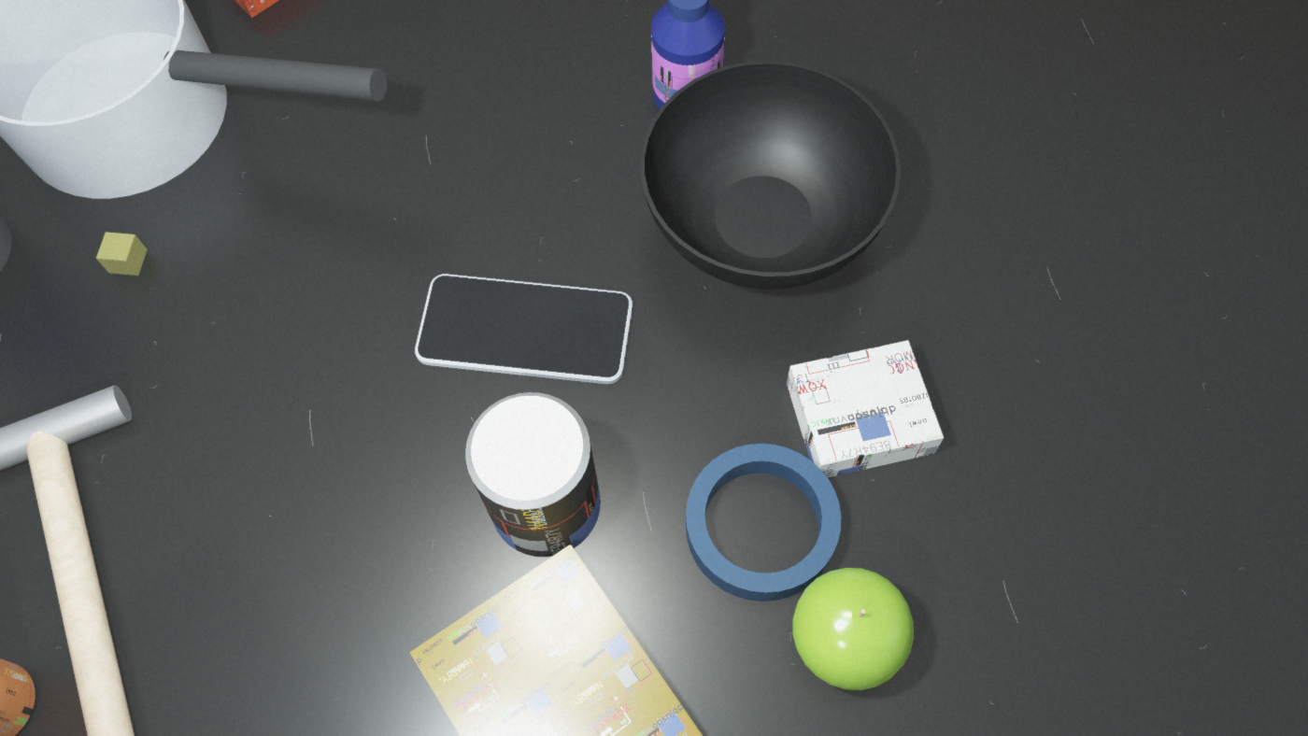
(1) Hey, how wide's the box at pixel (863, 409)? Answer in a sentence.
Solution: The physical width of the box at pixel (863, 409) comes out to 3.5 inches.
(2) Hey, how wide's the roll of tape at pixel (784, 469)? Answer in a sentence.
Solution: The physical width of the roll of tape at pixel (784, 469) comes out to 3.9 inches.
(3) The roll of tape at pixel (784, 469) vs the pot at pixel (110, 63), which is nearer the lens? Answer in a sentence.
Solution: Of the roll of tape at pixel (784, 469) and the pot at pixel (110, 63), nearest the camera position is the roll of tape.
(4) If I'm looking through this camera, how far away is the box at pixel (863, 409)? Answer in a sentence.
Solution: In this image, the depth of the box at pixel (863, 409) is roughly 30.2 inches.
